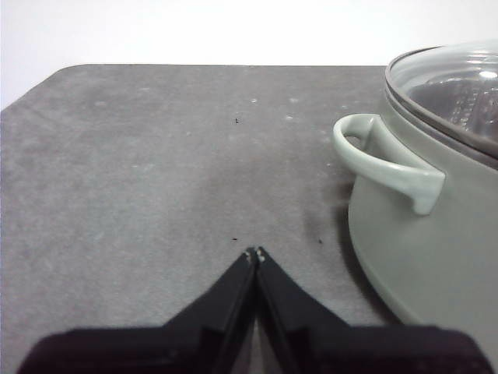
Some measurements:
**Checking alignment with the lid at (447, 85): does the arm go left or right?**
right

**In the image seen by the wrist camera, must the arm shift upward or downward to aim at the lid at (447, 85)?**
up

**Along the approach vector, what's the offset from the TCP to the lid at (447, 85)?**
18.1cm

